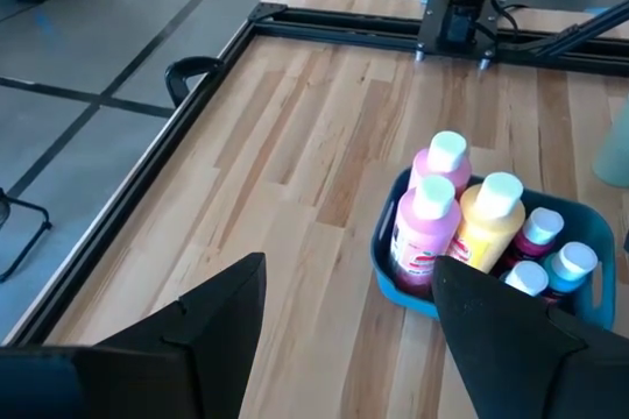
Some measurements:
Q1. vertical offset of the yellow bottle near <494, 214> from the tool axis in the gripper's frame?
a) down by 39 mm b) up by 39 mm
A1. a

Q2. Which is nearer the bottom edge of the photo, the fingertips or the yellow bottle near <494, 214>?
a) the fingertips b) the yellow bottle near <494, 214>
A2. a

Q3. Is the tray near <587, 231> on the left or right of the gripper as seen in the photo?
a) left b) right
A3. b

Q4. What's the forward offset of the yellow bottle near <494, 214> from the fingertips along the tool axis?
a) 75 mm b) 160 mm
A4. b

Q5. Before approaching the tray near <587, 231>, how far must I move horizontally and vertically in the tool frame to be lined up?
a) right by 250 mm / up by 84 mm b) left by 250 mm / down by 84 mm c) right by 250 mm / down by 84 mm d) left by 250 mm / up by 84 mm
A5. c

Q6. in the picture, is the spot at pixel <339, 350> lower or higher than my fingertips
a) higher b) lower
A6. b

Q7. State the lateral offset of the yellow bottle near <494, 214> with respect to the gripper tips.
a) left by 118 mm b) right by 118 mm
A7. b

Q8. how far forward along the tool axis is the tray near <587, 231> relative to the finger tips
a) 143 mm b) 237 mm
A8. b

